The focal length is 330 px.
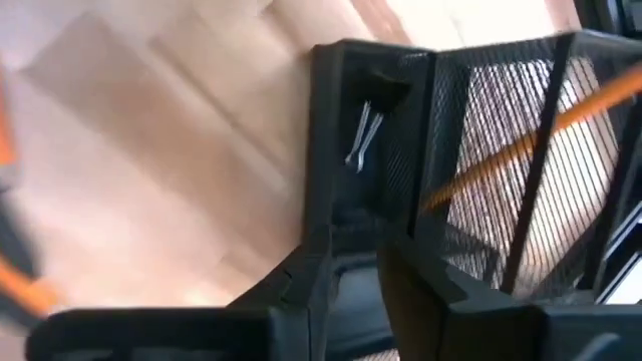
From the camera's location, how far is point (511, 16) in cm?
21.3

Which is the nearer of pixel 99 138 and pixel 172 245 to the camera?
pixel 99 138

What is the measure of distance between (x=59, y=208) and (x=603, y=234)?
23.9 cm

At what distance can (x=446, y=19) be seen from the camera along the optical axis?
0.643 ft

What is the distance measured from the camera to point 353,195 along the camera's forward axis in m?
0.198

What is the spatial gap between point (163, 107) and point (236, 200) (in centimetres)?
5.8

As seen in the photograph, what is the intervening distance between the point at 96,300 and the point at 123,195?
5.7 centimetres

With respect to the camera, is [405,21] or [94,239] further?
[405,21]

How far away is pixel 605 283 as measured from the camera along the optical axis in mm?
330

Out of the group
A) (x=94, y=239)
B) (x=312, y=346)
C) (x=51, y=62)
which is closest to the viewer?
(x=312, y=346)

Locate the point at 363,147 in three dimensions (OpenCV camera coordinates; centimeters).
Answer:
(2.1, -2.0, 19.2)

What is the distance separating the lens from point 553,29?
22.9cm

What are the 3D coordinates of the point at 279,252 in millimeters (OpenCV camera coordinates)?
(-29, 42, 194)

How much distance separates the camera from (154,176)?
15.7 centimetres

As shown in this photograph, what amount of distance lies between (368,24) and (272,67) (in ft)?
0.196

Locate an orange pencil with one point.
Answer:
(512, 145)

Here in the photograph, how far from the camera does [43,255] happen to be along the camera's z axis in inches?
5.80

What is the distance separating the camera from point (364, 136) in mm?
190
